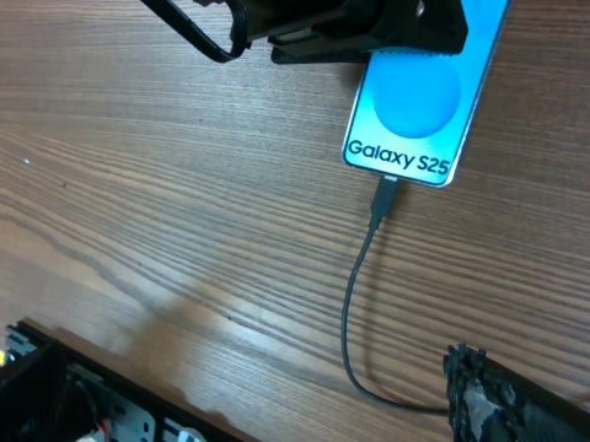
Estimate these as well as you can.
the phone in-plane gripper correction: Right: 4 in / up: 2 in
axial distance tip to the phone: 7 in
